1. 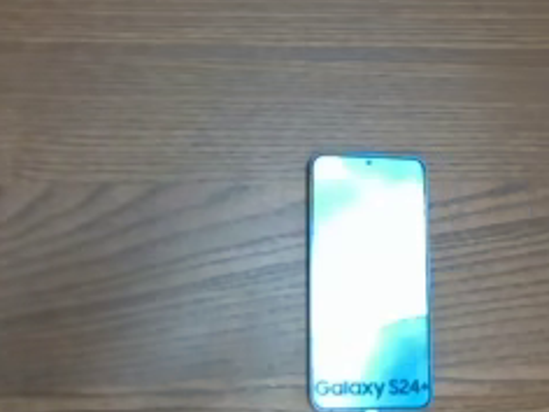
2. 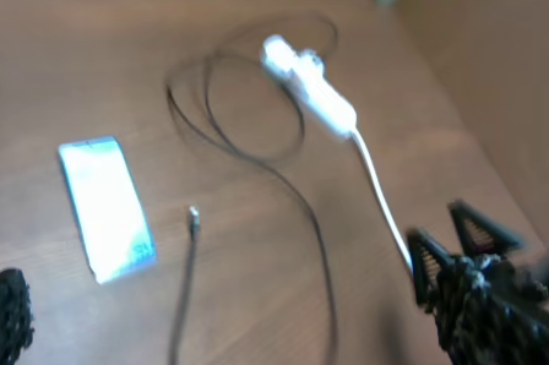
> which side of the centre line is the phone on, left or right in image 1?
right
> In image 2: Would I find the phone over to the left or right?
left
